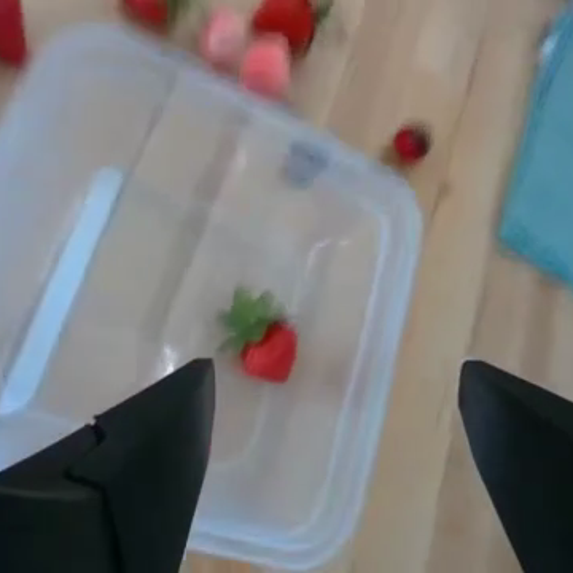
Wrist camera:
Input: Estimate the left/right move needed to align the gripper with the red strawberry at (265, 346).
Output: That's 2.3 cm left.
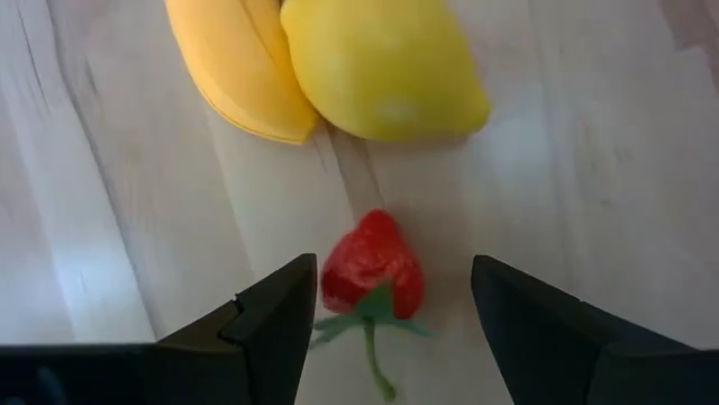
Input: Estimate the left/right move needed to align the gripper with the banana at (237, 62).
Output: That's 4.6 cm left.
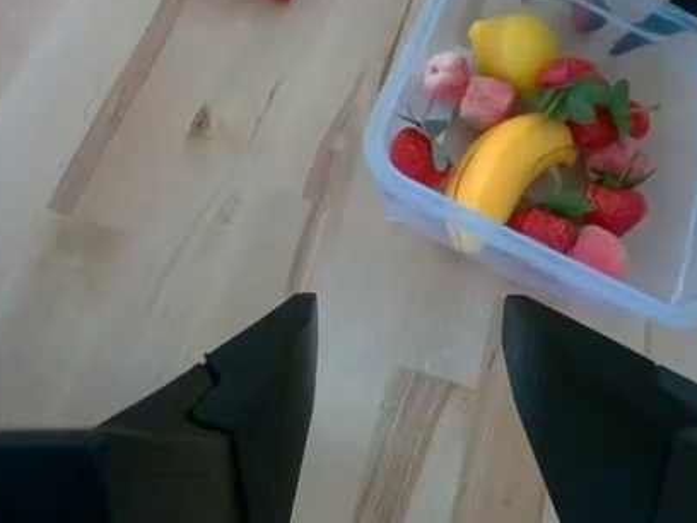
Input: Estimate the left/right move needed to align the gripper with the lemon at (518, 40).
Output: That's 7.3 cm right.
